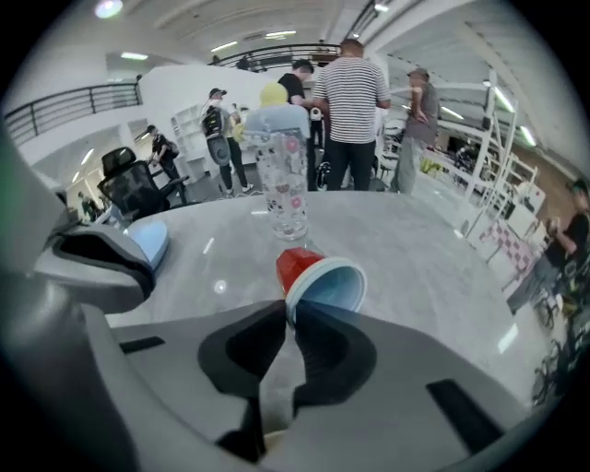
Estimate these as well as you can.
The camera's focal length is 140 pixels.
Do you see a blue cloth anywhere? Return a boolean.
False

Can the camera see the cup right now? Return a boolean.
True

